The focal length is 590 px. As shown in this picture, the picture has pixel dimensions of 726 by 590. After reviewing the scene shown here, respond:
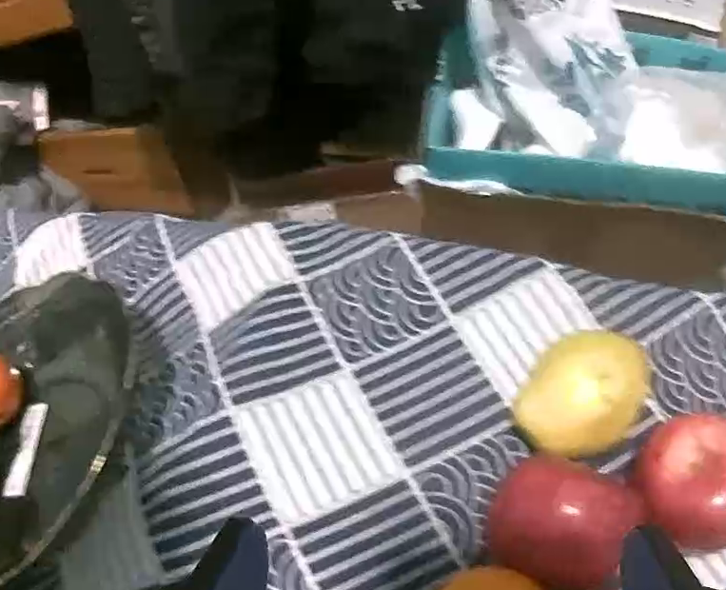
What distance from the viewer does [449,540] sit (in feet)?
0.924

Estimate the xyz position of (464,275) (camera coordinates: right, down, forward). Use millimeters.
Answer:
(64, -13, 370)

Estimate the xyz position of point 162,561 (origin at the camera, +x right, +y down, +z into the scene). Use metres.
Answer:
(-0.109, 0.133, 0.271)

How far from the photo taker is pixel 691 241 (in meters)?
0.513

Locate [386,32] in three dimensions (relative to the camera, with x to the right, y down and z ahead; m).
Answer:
(0.018, -0.292, 0.607)

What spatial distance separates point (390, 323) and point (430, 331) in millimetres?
26

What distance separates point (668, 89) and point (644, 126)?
44 millimetres

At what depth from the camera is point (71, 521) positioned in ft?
1.032

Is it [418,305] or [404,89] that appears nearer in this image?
[418,305]

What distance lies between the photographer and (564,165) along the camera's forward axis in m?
0.486

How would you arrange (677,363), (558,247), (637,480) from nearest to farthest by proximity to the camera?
(637,480) < (677,363) < (558,247)

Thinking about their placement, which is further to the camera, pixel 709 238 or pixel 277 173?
pixel 277 173

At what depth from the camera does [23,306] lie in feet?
1.430

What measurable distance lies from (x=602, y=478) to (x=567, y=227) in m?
0.347

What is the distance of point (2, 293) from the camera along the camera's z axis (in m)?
0.459

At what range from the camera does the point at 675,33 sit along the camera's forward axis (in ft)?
2.058

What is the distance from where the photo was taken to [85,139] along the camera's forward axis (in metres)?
0.935

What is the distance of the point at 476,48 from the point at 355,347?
0.350 meters

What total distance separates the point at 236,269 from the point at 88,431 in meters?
0.150

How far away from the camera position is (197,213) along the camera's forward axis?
3.268 ft

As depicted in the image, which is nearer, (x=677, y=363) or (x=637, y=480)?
(x=637, y=480)

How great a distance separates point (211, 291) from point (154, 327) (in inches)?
1.97

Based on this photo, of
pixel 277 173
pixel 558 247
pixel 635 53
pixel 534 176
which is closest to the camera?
pixel 534 176
